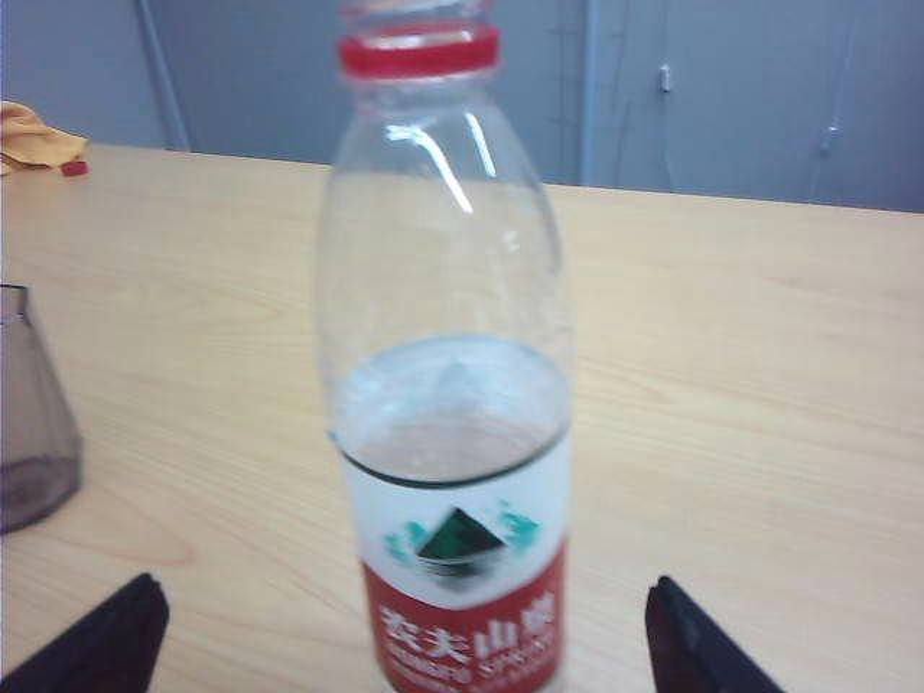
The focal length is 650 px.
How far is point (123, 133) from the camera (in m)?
2.337
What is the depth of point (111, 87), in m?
2.264
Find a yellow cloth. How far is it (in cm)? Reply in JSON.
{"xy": [33, 143], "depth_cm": 92.0}
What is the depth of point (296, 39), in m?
2.047
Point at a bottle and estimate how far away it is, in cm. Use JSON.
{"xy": [443, 328], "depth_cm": 14.3}
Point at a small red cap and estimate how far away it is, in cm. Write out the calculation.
Location: (370, 57)
Edge pixels: (340, 57), (497, 44)
Span in the image = √((497 − 340)² + (57 − 44)²) = 158 px
True span ≈ 3.0 cm
Depth = focal length × true span ÷ span in the image = 650 × 3.0 ÷ 158 = 12.3 cm
